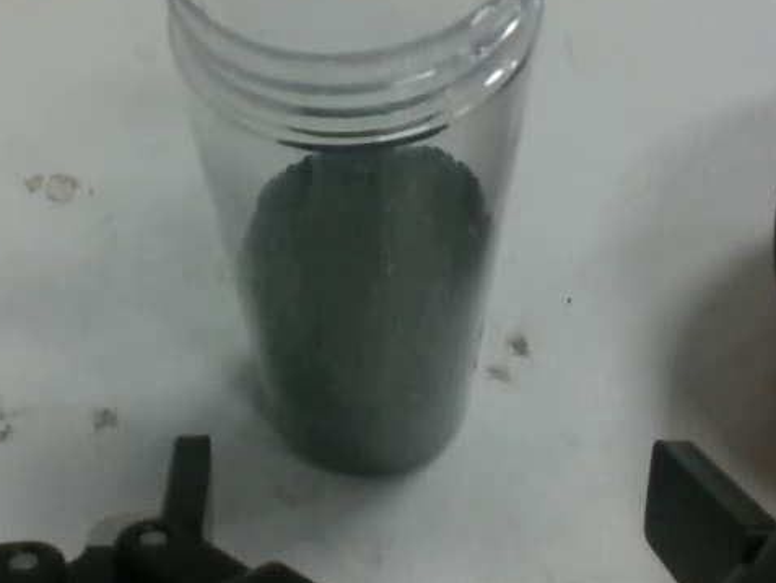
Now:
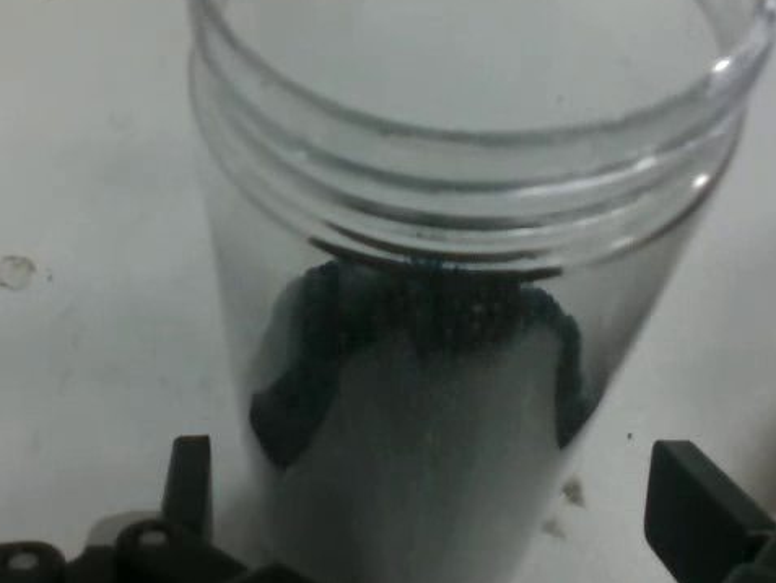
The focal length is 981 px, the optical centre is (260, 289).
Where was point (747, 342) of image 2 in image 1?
[675, 221]
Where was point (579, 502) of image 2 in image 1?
[525, 354]
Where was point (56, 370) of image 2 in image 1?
[98, 267]
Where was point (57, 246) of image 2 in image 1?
[95, 165]
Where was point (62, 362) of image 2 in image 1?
[103, 260]
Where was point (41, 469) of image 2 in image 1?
[90, 345]
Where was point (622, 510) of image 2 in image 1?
[560, 360]
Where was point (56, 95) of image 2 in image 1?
[88, 34]
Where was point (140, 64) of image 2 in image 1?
[160, 3]
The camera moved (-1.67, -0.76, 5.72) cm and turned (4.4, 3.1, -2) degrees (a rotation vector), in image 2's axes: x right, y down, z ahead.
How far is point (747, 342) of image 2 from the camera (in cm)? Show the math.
Match in image 1: (675, 221)
Lens distortion: small
Corrected for the turn = (675, 221) rotated by (-4.4, -3.1, 2) degrees = (614, 310)
Parallax in x = 614 - 747 = -133 px
Pixels from centre = 614 - 260 = 354 px
Depth = (focal length · move right - pixels from centre · move ahead) / parallax = (981 · (-1.67) - 354 · 5.72) / (-133) = (-1638.27 - 2024.88) / (-133) = -3663.15 / (-133) = 27.5 cm
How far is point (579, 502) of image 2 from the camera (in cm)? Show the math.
Match in image 1: (525, 354)
Lens distortion: small
Corrected for the turn = (525, 354) rotated by (-4.4, -3.1, 2) degrees = (467, 437)
Parallax in x = 467 - 579 = -112 px
Pixels from centre = 467 - 260 = 207 px
Depth = (focal length · move right - pixels from centre · move ahead) / parallax = (981 · (-1.67) - 207 · 5.72) / (-112) = (-1638.27 - 1184.04) / (-112) = -2822.31 / (-112) = 25.2 cm
